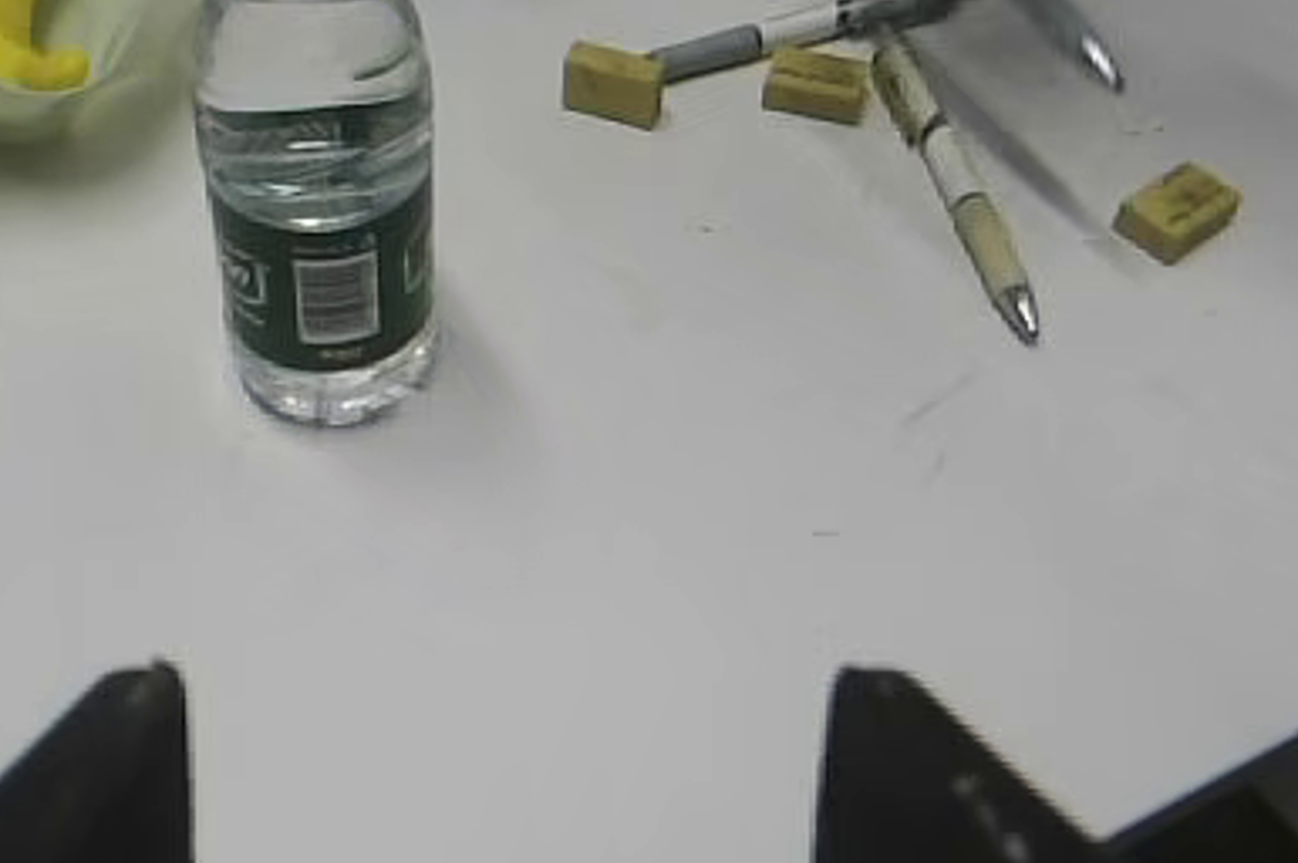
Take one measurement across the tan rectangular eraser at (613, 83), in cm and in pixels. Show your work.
Real span ≈ 3.2 cm
Edge pixels: (563, 71), (658, 94)
Apparent span = √((658 − 563)² + (94 − 71)²) = 98 px
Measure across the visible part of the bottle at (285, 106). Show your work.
Real span ≈ 5.5 cm
Edge pixels: (196, 109), (429, 102)
Apparent span = √((429 − 196)² + (109 − 102)²) = 233 px
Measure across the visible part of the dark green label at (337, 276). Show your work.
Real span ≈ 5.4 cm
Edge pixels: (224, 282), (433, 272)
Apparent span = √((433 − 224)² + (282 − 272)²) = 209 px
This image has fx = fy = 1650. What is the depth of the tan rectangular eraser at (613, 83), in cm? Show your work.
Distance = focal length × real span ÷ apparent span = 1650 × 3.2 ÷ 98 = 53.9 cm
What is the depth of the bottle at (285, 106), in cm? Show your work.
Distance = focal length × real span ÷ apparent span = 1650 × 5.5 ÷ 233 = 38.9 cm
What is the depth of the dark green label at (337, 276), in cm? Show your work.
Distance = focal length × real span ÷ apparent span = 1650 × 5.4 ÷ 209 = 42.6 cm
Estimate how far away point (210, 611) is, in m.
0.42
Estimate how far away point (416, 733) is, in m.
0.39
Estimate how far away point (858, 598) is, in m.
0.42
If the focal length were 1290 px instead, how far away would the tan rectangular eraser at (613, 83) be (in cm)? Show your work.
Distance = focal length × real span ÷ apparent span = 1290 × 3.2 ÷ 98 = 42.1 cm
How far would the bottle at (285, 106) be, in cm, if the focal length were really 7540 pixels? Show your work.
Distance = focal length × real span ÷ apparent span = 7540 × 5.5 ÷ 233 = 178.0 cm
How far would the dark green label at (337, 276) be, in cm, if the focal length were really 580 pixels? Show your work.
Distance = focal length × real span ÷ apparent span = 580 × 5.4 ÷ 209 = 15.0 cm
